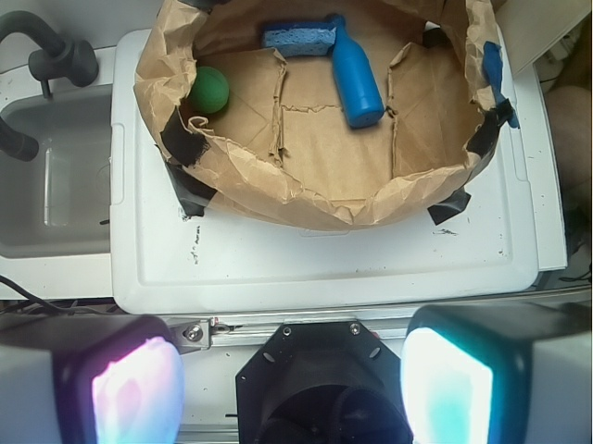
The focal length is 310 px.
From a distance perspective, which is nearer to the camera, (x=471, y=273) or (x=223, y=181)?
(x=223, y=181)

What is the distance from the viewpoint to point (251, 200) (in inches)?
6.96

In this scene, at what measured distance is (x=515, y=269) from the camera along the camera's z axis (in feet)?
0.881

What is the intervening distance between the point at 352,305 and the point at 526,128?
24.6 cm

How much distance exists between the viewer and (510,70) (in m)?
0.286

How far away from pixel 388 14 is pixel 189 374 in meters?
0.385

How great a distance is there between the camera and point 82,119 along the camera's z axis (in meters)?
0.343

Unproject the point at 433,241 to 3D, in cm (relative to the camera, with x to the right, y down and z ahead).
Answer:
(13.7, 1.4, 27.4)

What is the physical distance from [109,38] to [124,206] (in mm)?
190

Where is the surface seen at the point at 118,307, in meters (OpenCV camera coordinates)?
(-0.164, 0.081, 0.300)

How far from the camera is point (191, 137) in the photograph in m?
0.166

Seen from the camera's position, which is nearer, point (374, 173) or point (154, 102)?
point (154, 102)

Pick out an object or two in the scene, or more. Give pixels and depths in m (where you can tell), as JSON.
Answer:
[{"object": "grey sink", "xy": [56, 176]}, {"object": "black faucet", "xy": [56, 55], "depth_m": 0.284}, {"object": "white lid", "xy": [325, 259], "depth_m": 0.276}, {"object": "green ball", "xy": [209, 90], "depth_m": 0.264}]

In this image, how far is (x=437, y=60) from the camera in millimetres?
278

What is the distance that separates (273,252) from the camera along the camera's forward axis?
0.279 meters

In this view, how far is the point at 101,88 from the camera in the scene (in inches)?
12.70

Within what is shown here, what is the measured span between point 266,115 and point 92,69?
203 millimetres

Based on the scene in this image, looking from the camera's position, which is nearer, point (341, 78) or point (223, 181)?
point (223, 181)
